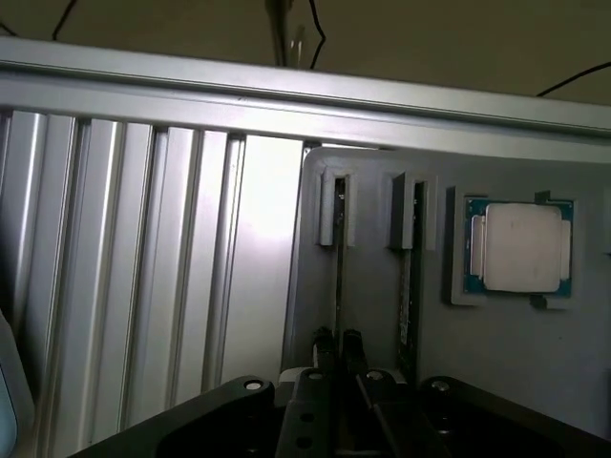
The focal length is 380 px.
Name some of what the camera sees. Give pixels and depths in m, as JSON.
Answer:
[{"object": "ram", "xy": [340, 272], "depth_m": 0.182}]

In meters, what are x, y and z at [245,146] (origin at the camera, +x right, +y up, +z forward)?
(-0.031, 0.045, 0.196)

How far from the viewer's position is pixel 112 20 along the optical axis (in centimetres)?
104.6

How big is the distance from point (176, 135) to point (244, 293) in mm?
89

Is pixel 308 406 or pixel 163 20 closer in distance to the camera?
pixel 308 406

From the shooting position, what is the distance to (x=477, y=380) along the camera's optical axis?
7.37 inches

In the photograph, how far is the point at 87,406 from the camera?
0.19 metres

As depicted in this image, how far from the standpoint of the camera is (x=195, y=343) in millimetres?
192

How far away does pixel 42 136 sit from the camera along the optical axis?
191 mm

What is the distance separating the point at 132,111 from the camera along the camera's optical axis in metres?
0.19

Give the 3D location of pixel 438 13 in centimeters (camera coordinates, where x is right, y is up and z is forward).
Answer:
(39.3, 64.4, 109.0)

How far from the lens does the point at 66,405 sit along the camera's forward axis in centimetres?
18.7

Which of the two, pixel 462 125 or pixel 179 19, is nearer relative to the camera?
pixel 462 125

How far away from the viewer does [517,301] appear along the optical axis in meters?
0.19

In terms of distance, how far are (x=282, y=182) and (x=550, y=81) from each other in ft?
4.07

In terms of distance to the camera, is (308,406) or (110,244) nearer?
(308,406)

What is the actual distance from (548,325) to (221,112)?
7.88 inches

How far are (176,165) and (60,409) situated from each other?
0.448 ft
